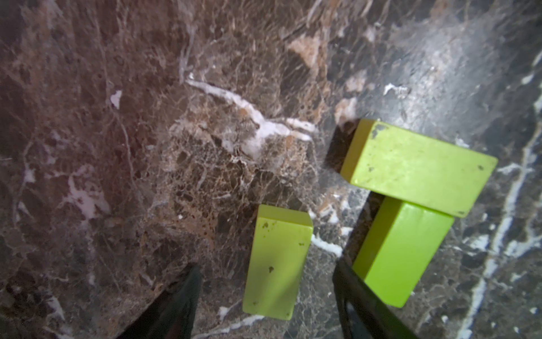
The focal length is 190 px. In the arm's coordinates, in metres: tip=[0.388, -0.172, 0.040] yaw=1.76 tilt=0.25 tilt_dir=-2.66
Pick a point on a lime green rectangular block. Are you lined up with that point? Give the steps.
Lime green rectangular block: pixel (277, 261)
Spot straight below the gripper: (267, 259)
Offset right in the image ≈ 0.006 m
Offset up in the image ≈ -0.001 m
Image right, in the arm's axes = (cos(yaw), sin(yaw)) = (cos(1.76), sin(1.76)) = (-0.188, 0.982)
Image up, in the arm's axes = (-sin(yaw), cos(yaw)) = (-0.982, -0.188)
Move = offset right * image right + offset up * image up = 0.006 * (-0.188, 0.982) + (-0.001) * (-0.982, -0.188) = (0.000, 0.006) m
Target = tip + move = (0.388, -0.172) + (0.000, 0.006) = (0.388, -0.166) m
Length of the move = sqrt(0.000^2 + 0.006^2) = 0.006 m
Lined up (within 0.02 m)? 0.006 < 0.02, so yes
